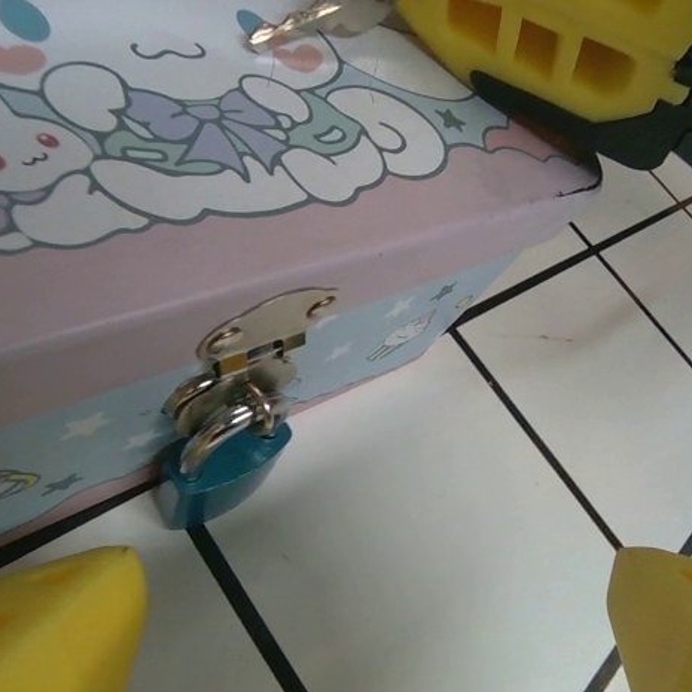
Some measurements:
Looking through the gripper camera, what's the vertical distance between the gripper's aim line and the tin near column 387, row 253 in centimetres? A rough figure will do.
5 centimeters up

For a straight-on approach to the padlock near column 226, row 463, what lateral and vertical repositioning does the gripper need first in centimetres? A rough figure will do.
3 centimeters to the left and 1 centimeter up

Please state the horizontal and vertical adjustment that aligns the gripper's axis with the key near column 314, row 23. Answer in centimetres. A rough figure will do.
1 centimeter to the left and 8 centimeters up

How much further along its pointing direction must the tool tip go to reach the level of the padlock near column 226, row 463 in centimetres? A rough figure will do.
Roughly 2 centimeters

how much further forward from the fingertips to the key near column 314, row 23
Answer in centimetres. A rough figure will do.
Roughly 4 centimeters

